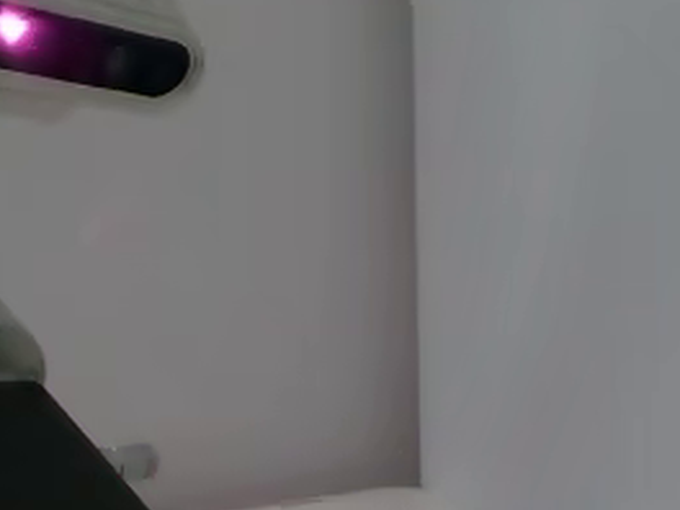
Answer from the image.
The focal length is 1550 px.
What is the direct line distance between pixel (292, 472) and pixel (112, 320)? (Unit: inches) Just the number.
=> 5.7
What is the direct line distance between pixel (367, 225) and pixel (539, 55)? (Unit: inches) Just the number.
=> 7.1
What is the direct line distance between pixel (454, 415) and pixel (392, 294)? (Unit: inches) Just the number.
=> 3.4
